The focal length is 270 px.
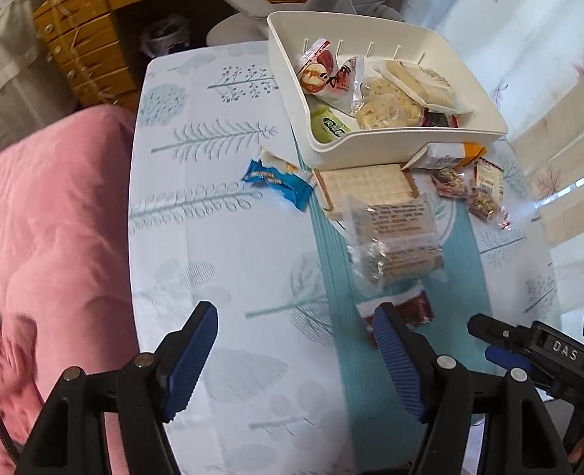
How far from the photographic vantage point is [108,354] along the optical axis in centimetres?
37.4

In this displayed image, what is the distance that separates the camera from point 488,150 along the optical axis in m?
0.385

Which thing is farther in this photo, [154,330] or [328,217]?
[328,217]

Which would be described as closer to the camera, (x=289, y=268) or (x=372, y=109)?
(x=289, y=268)

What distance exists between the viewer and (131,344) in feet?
1.416

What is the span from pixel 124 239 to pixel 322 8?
2.088 feet

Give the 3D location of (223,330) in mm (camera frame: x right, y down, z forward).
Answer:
(-70, 95, 260)

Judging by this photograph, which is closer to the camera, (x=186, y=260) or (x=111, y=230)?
(x=186, y=260)

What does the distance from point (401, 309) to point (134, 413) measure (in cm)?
27.6

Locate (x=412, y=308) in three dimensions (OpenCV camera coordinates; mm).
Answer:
(134, 79, 274)

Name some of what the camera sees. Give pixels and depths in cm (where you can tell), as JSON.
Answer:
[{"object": "orange-and-white pack", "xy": [447, 155], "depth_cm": 29.3}, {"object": "clear cracker pack", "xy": [395, 239]}, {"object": "blue packet", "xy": [278, 183], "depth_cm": 28.8}, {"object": "wooden dresser", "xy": [97, 35]}, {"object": "pink quilt", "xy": [43, 247]}, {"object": "table", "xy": [215, 256], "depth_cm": 28.0}]

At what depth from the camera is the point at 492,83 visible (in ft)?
1.310

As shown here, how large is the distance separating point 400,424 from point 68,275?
57.7cm

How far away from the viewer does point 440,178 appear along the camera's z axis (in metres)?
0.314

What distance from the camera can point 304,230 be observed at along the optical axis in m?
0.300

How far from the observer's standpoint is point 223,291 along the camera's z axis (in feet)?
0.890

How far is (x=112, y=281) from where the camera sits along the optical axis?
1.431 ft

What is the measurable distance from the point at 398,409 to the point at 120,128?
2.478ft
